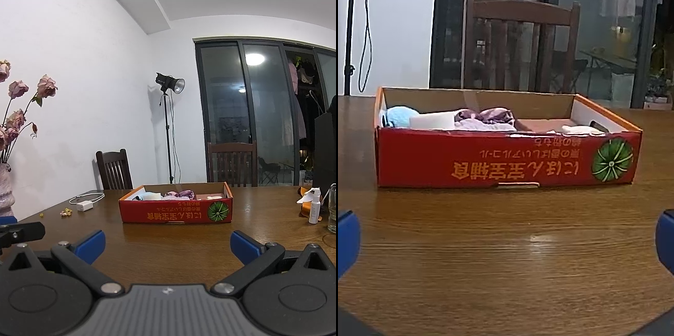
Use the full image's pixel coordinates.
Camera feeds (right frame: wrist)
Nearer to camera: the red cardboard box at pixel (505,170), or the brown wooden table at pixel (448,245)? the brown wooden table
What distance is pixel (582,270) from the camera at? 15.4 in
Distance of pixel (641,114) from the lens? 38.0 in
